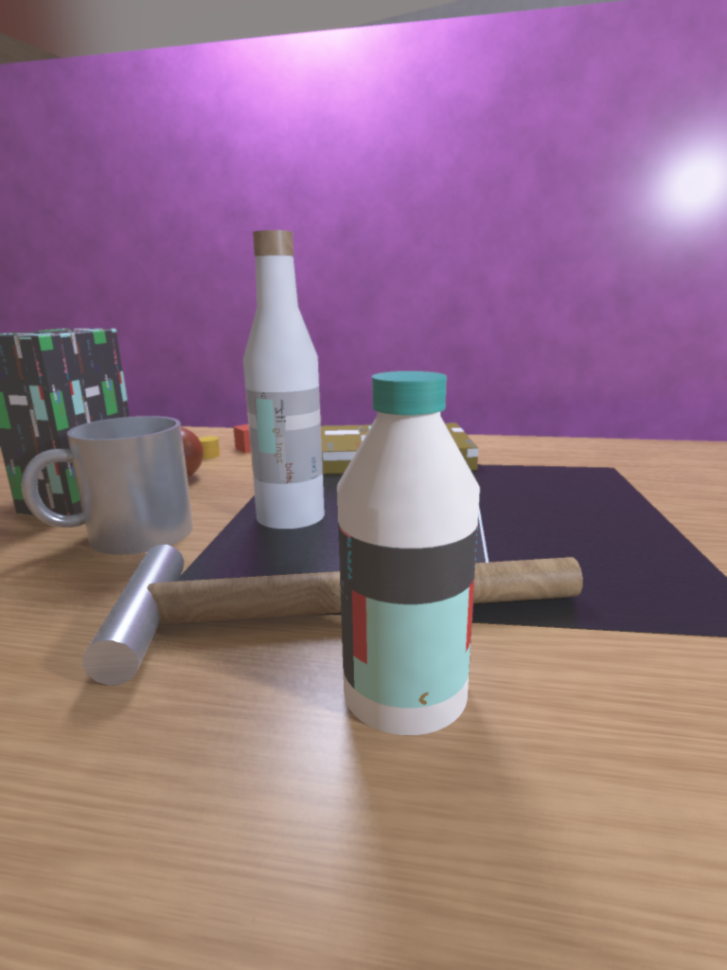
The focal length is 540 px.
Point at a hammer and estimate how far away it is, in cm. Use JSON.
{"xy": [271, 601], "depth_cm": 31.9}
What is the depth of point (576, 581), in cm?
33.5
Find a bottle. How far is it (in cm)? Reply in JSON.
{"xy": [282, 394], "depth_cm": 42.3}
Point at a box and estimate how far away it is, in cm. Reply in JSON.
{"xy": [55, 403], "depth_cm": 45.9}
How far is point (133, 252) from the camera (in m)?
0.946
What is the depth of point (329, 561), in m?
0.402
